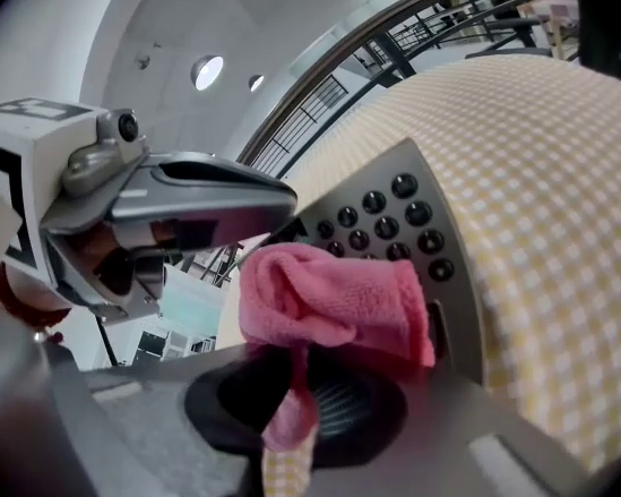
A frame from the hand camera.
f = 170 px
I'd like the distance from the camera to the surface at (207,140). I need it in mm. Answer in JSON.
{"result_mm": 5091}

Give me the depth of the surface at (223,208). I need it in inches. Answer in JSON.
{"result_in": 3.2}

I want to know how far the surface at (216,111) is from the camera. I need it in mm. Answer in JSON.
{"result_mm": 4342}

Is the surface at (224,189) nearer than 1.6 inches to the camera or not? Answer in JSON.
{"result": false}

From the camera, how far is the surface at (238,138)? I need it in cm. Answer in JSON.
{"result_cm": 583.8}

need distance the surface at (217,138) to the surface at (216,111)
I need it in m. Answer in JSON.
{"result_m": 1.169}

